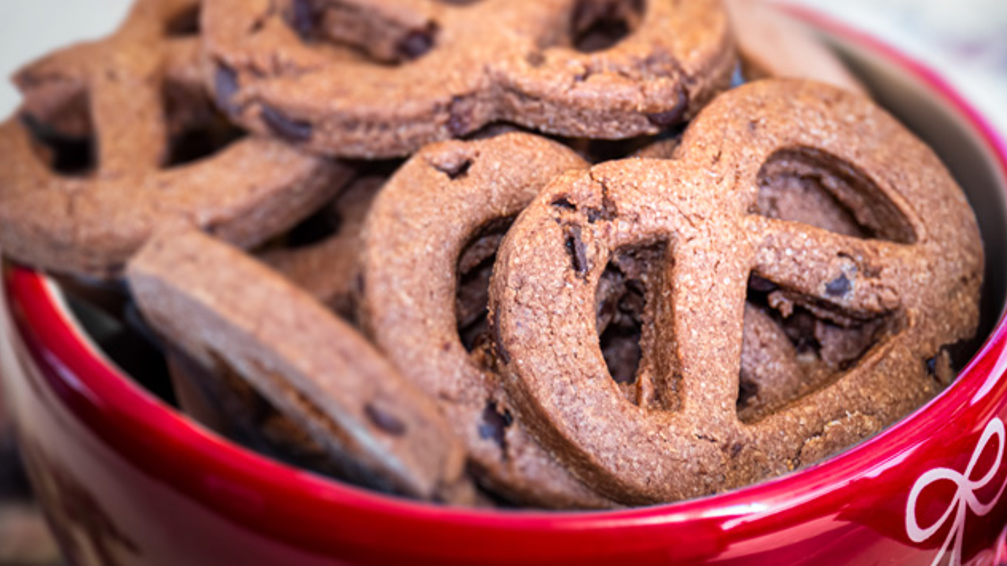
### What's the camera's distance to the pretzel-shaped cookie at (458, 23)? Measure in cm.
19.1

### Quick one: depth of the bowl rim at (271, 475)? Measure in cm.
15.2

